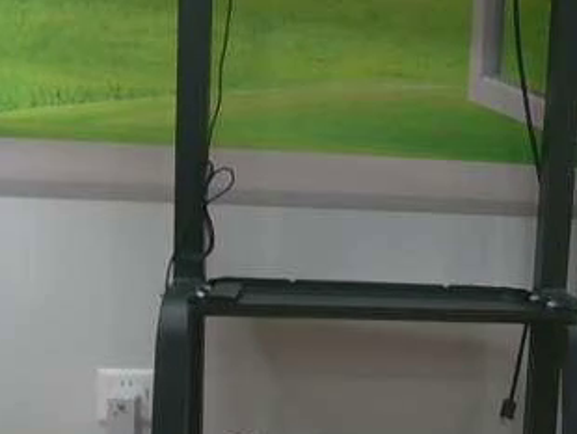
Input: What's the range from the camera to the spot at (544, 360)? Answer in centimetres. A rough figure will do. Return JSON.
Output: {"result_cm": 101}
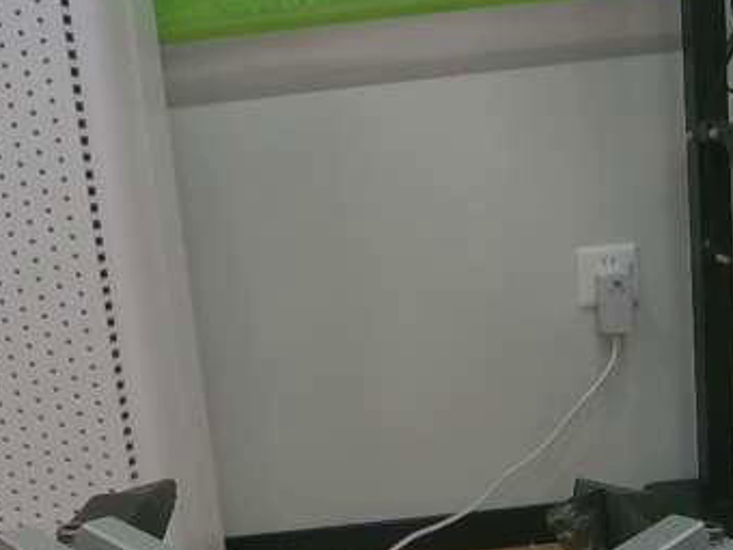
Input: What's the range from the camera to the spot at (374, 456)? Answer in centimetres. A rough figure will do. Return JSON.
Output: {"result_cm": 123}
